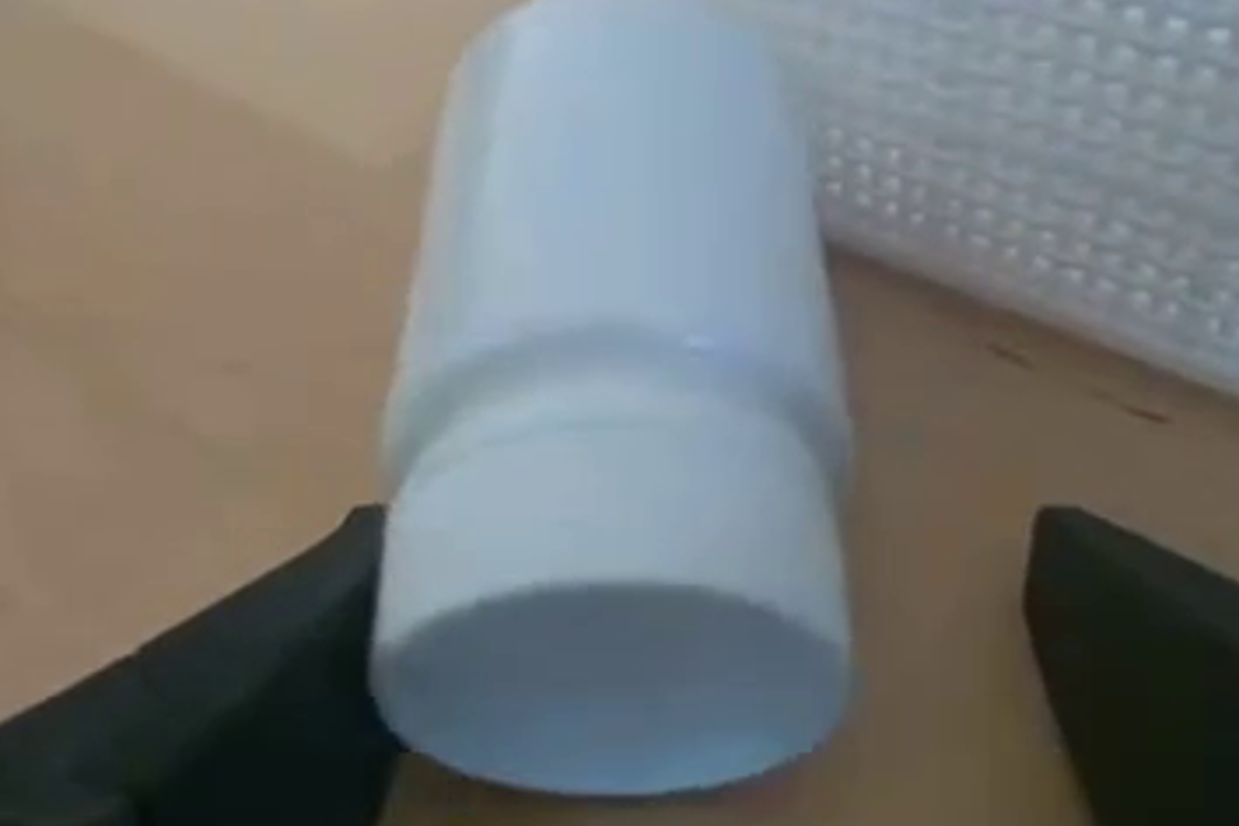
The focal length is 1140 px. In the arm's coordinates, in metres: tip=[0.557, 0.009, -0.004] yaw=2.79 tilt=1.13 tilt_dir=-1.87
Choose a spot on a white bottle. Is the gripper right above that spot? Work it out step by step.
White bottle: pixel (610, 642)
Going straight down, the gripper lands at: (758, 567)
Error right in the image ≈ -0.011 m
Error up in the image ≈ -0.022 m
Image right, in the arm's axes = (cos(yaw), sin(yaw)) = (cos(2.79), sin(2.79)) = (-0.939, 0.344)
Image up, in the arm's axes = (-sin(yaw), cos(yaw)) = (-0.344, -0.939)
Move = error right × image right + error up × image up = -0.011 × (-0.939, 0.344) + (-0.022) × (-0.344, -0.939) = (0.018, 0.017) m
Target = tip + move = (0.557, 0.009) + (0.018, 0.017) = (0.575, 0.026) m
Distance to move = √(0.018² + 0.017²) = 0.025 m
Lined up (within 0.02 m)? 0.025 ≥ 0.02, so no
